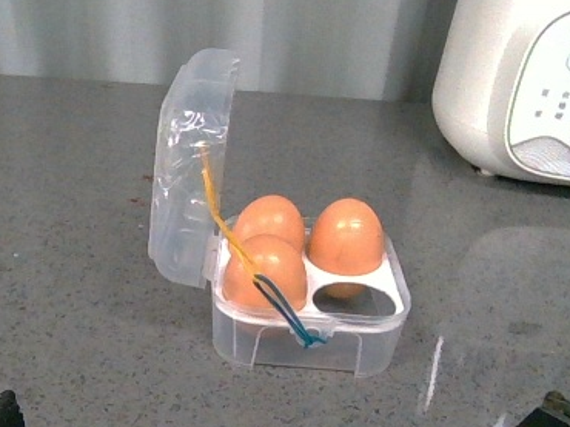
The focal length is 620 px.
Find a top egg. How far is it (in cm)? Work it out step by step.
Position in the image: (271, 215)
Opposite edges: (240, 214), (304, 226)
Span in the image = √((304 − 240)² + (226 − 214)²) = 65 px
Real span ≈ 3.5 cm
Distance = focal length × real span / span in the image = 620 × 3.5 / 65 = 33.4 cm
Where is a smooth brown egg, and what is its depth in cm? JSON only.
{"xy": [274, 256], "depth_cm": 29.7}
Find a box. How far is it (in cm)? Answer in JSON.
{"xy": [358, 329], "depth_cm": 29.4}
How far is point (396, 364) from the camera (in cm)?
32.1
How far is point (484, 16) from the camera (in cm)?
49.6
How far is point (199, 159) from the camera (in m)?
0.276
